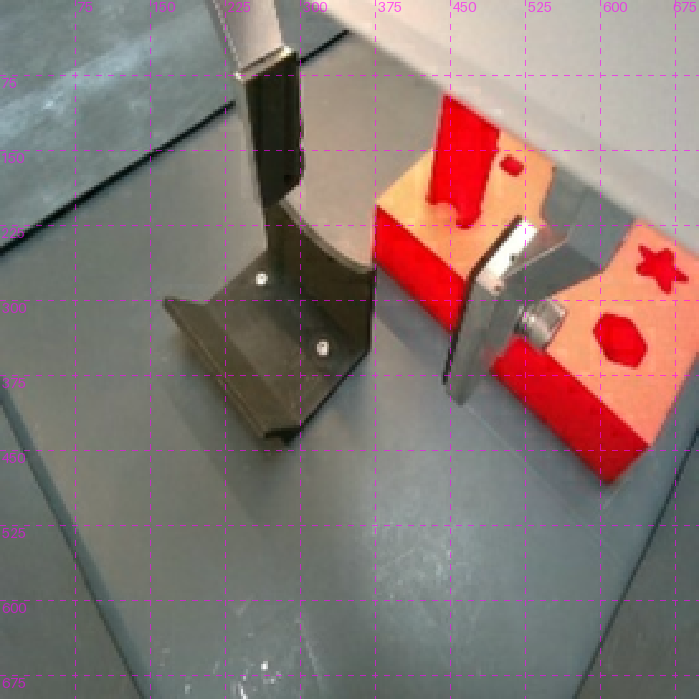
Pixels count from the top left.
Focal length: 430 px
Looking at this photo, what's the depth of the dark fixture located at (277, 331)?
The dark fixture located at (277, 331) has a depth from the camera of 34.5 centimeters.
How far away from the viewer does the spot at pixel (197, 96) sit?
Relative to the camera, the spot at pixel (197, 96) sits at a depth of 46.5 centimeters.
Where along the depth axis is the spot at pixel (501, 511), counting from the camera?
From where the picture was taken, the spot at pixel (501, 511) is about 29.0 centimeters away.
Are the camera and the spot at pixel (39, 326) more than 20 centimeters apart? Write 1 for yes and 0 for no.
1
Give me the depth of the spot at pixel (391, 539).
Along the camera's viewing axis, the spot at pixel (391, 539) is 28.2 centimeters out.
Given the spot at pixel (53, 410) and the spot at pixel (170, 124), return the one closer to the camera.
When the spot at pixel (53, 410) and the spot at pixel (170, 124) are compared by distance to the camera, the closer is the spot at pixel (53, 410).
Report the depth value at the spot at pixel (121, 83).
The camera is separated from the spot at pixel (121, 83) by 43.0 centimeters.
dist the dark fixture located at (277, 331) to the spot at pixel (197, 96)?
A string stretched from the dark fixture located at (277, 331) to the spot at pixel (197, 96) would measure 25.5 centimeters.
